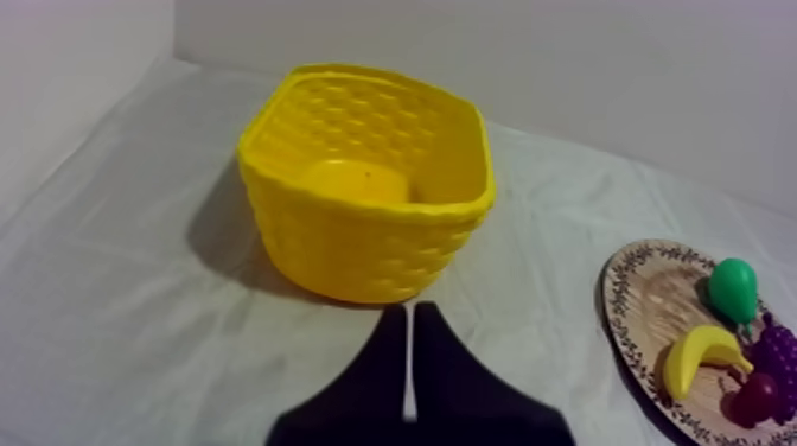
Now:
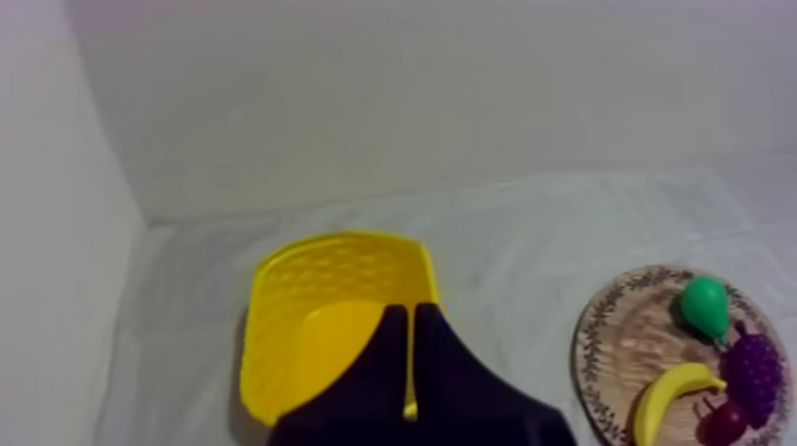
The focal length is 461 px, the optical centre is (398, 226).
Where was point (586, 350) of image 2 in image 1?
[615, 286]
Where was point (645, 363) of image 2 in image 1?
[672, 323]
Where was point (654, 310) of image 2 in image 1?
[680, 282]
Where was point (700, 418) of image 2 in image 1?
[724, 392]
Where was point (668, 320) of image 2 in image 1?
[694, 296]
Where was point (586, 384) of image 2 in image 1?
[614, 316]
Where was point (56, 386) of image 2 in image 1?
[13, 124]
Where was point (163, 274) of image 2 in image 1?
[172, 96]
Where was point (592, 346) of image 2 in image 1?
[621, 285]
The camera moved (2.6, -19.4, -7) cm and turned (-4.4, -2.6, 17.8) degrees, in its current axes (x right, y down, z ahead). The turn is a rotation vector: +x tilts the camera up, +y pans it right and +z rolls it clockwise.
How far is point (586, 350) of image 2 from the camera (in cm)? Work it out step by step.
In image 1: (615, 286)
Lens distortion: too large to triangulate
Estimated depth ~ 50.3 cm
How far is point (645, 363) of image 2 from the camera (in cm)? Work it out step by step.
In image 1: (672, 323)
Lens distortion: too large to triangulate
Estimated depth ~ 48.6 cm
